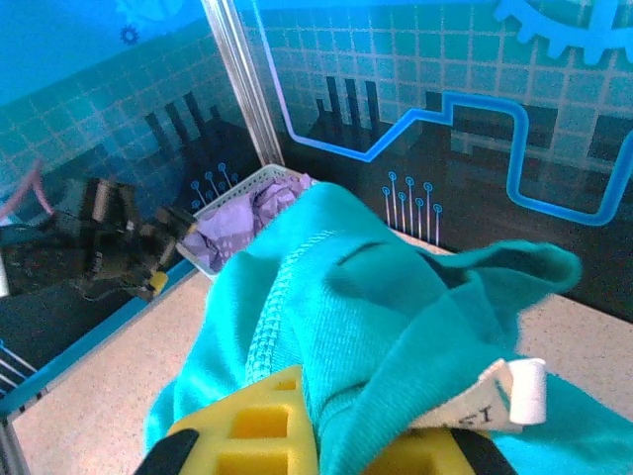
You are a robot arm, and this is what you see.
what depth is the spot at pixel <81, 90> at Approx. 0.623 m
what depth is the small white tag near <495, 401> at Approx. 0.062 m
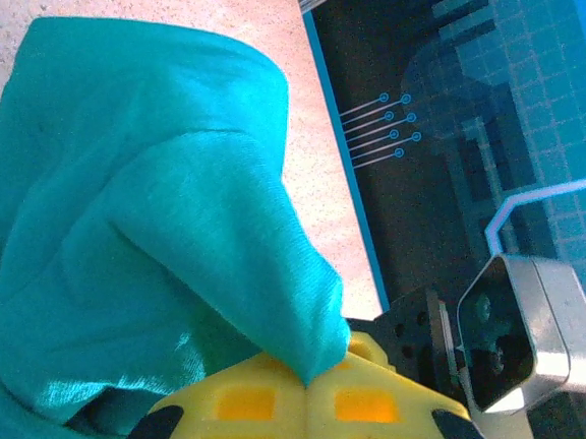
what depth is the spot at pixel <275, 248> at Approx. 0.078 m
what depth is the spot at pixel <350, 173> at Approx. 0.782 m
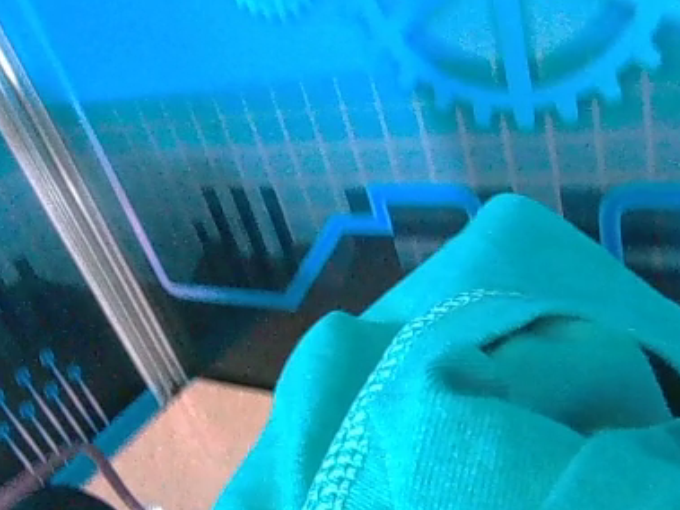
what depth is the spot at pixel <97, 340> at Approx. 0.979 m
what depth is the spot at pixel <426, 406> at Approx. 0.083 m
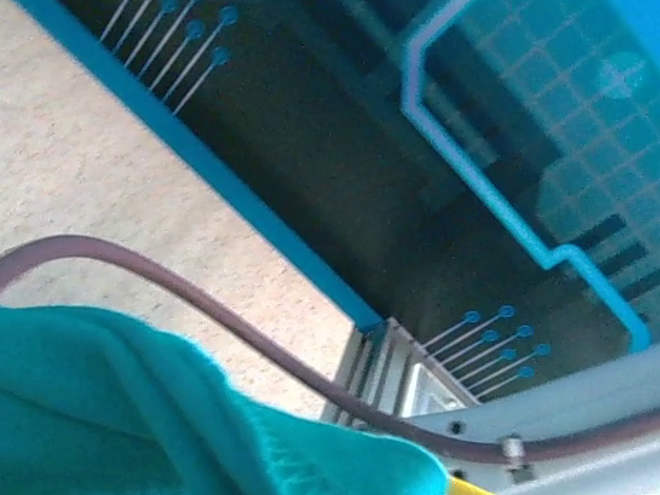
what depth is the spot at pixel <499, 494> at Approx. 0.187 m
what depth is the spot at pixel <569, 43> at Approx. 0.512 m
